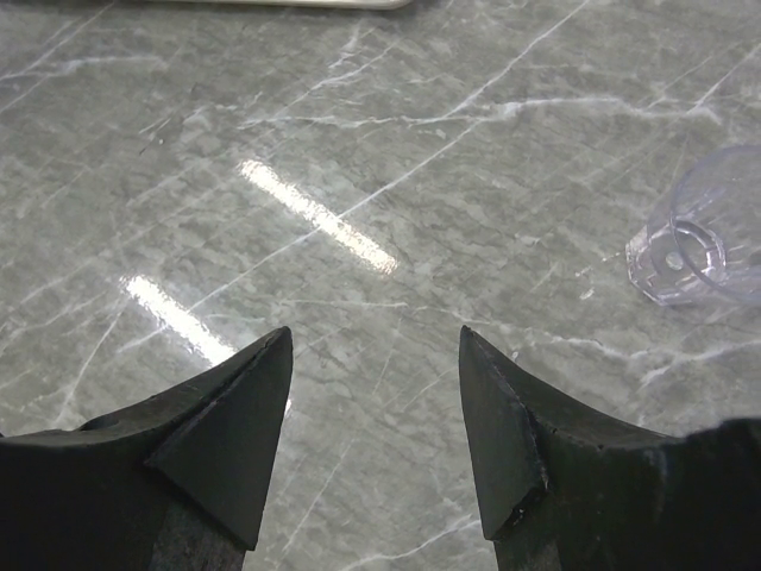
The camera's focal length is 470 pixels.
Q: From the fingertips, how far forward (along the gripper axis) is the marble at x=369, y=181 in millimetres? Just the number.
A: 207
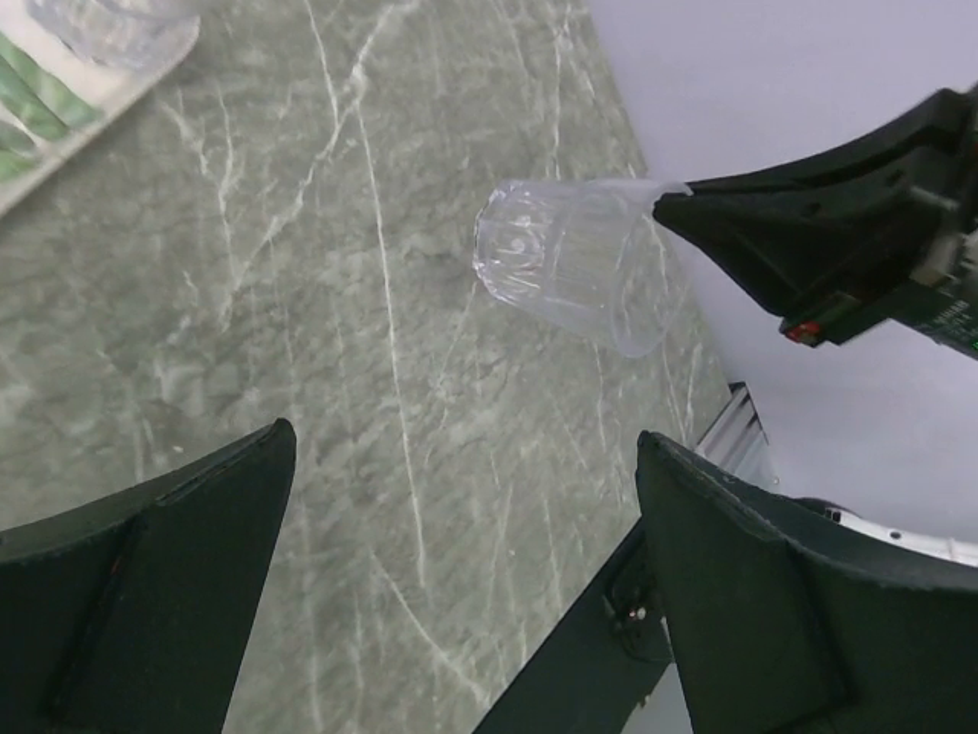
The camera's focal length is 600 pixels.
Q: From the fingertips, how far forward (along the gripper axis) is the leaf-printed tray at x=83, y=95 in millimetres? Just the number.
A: 206
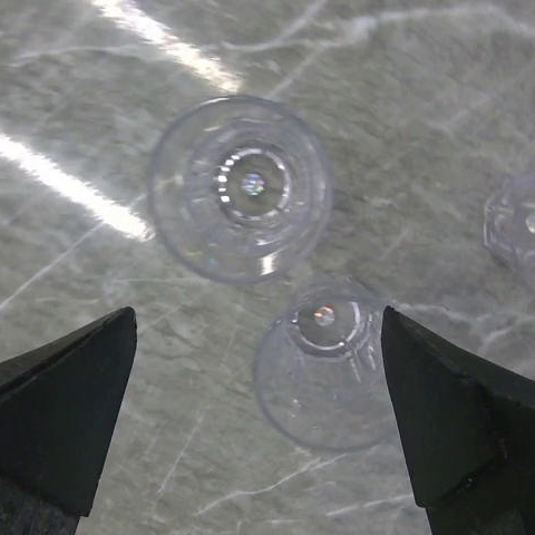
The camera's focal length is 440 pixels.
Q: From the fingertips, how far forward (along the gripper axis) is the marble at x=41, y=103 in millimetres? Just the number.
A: 174
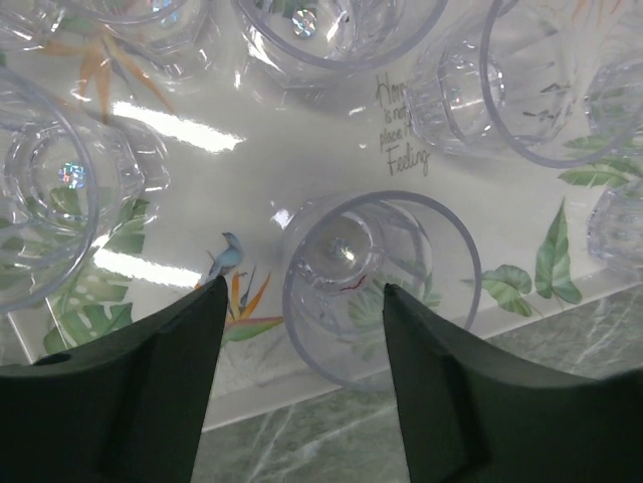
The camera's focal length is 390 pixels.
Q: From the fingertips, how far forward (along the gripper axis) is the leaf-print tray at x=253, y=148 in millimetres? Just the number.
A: 100
